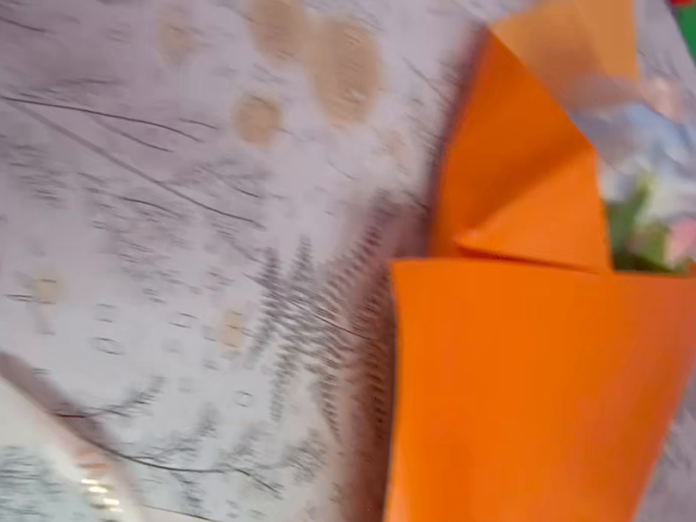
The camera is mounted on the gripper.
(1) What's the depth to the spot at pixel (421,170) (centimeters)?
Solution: The photo places the spot at pixel (421,170) at a depth of 29.2 cm.
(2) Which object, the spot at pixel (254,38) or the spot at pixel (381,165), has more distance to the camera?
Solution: Comparing the spot at pixel (381,165) and the spot at pixel (254,38), the more distant object is the spot at pixel (381,165).
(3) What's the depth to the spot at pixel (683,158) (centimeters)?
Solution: Measured from the camera, the spot at pixel (683,158) is 30.0 cm away.
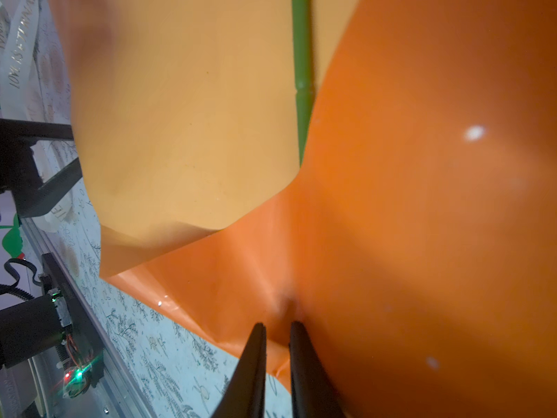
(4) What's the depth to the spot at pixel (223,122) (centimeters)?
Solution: The photo places the spot at pixel (223,122) at a depth of 9.0 cm.
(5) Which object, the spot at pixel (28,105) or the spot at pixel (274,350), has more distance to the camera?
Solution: Comparing the spot at pixel (274,350) and the spot at pixel (28,105), the more distant object is the spot at pixel (28,105).
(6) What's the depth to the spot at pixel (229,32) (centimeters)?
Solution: Measured from the camera, the spot at pixel (229,32) is 8.1 cm away.
